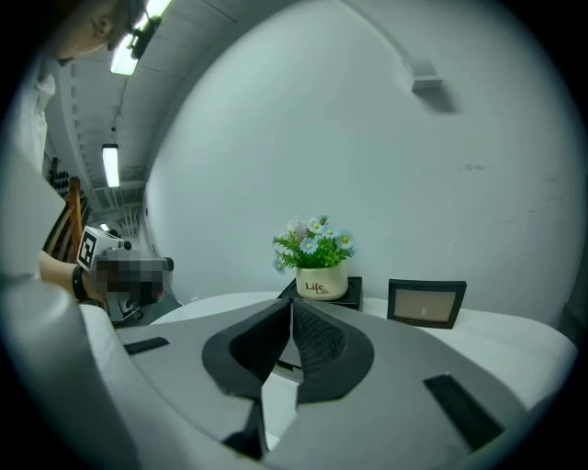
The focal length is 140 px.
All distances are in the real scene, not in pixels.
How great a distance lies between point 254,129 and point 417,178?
1.782ft

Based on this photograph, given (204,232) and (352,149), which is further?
(204,232)

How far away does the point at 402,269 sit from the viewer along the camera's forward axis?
30.8cm

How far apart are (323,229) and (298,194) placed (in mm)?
207

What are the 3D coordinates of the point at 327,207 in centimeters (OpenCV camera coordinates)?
(9.3, -7.0, 37.9)

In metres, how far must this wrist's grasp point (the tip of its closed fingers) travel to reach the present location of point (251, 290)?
0.618

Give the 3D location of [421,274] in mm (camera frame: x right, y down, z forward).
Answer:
(338, 113, 284)

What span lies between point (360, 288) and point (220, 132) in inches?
32.55

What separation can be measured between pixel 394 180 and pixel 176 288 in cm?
220.5

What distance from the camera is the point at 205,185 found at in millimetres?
657

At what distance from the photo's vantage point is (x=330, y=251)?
0.840ft

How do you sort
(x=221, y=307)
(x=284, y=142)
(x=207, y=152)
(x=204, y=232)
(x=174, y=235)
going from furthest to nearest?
1. (x=174, y=235)
2. (x=204, y=232)
3. (x=207, y=152)
4. (x=221, y=307)
5. (x=284, y=142)

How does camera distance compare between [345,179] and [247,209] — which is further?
[247,209]

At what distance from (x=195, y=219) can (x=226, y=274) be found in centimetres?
41.7

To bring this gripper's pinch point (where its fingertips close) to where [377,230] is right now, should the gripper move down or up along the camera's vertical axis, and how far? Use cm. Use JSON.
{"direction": "up", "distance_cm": 5.6}

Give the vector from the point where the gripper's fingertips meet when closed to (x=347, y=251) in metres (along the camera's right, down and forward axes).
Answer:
(0.107, -0.017, 0.141)

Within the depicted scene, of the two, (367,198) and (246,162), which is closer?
(367,198)

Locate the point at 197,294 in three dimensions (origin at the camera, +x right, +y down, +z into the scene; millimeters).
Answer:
(-919, 597, 1102)

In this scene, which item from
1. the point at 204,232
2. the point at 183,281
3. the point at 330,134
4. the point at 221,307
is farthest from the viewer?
the point at 183,281

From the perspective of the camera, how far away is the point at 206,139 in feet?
1.942

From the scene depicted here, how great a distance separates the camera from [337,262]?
0.281 m

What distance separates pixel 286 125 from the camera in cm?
37.8

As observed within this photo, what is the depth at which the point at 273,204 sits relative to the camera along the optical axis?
46.8cm

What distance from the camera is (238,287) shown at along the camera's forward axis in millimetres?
693

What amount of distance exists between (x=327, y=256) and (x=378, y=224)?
17.7cm

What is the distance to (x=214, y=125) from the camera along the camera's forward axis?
1.773 ft

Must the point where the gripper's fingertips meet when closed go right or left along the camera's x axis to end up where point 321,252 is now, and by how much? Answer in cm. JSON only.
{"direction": "right", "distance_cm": 5.9}
